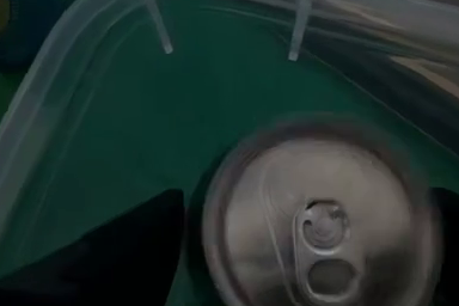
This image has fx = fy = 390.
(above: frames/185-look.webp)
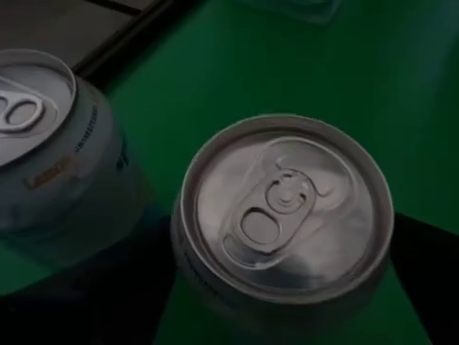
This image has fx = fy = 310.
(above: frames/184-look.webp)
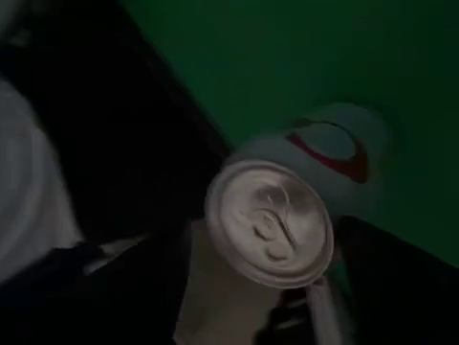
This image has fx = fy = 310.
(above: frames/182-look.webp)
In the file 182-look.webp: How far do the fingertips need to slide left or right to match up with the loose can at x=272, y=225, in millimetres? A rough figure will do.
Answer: Estimate: 5 mm to the right.
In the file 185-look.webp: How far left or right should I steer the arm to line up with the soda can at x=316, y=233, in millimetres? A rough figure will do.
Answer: Roughly 2 mm to the right.
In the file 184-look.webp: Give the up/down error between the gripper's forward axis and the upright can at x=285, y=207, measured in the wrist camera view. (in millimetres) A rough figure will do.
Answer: The upright can at x=285, y=207 is 18 mm up.
